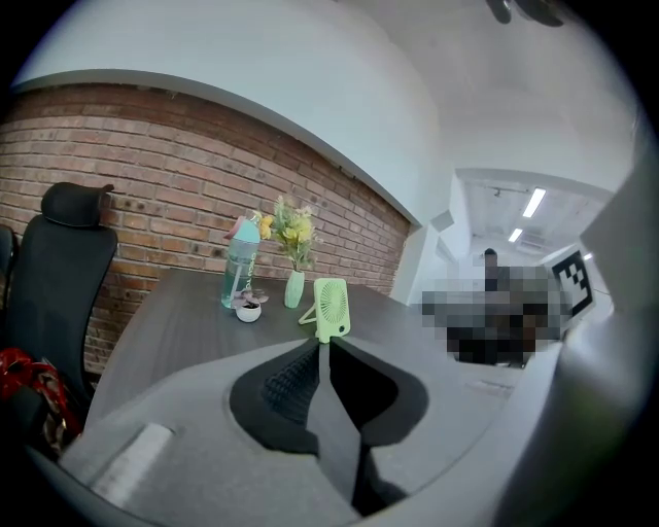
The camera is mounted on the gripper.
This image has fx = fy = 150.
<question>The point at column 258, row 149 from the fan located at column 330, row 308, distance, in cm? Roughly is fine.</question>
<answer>About 69 centimetres apart.</answer>
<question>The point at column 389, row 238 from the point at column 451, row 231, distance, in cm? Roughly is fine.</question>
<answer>About 155 centimetres apart.</answer>
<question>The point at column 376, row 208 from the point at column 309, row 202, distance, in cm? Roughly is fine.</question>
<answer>About 56 centimetres apart.</answer>
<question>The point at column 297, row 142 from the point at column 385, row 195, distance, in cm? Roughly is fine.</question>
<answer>About 65 centimetres apart.</answer>
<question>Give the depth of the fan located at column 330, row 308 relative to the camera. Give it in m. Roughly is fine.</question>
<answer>Somewhere near 0.39 metres.</answer>
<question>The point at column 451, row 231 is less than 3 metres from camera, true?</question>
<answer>Yep.</answer>
